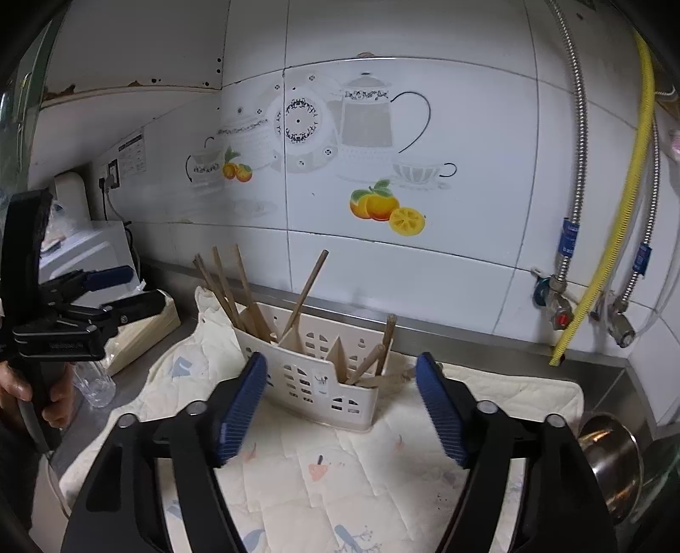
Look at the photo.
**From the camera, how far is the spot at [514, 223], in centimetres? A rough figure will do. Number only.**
26

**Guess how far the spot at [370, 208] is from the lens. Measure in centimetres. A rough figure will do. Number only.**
33

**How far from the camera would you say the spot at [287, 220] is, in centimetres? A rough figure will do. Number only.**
38

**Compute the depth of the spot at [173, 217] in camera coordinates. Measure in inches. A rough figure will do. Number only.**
19

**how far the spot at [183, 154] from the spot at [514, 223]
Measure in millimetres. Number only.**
556

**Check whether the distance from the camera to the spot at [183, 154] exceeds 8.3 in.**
yes

